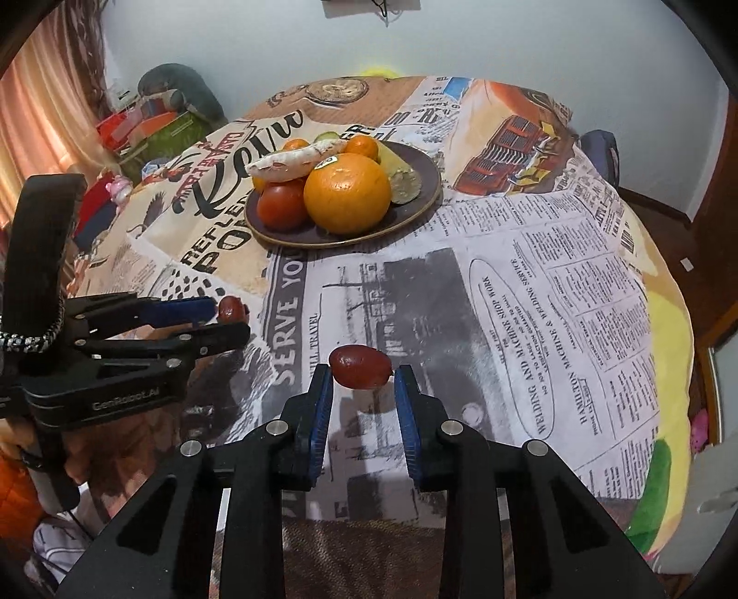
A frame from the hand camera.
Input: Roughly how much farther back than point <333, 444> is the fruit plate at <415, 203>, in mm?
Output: 88 mm
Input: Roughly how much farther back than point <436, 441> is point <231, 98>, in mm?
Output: 1045 mm
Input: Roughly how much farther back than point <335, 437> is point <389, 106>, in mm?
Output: 279 mm
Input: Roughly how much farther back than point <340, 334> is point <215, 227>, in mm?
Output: 98 mm
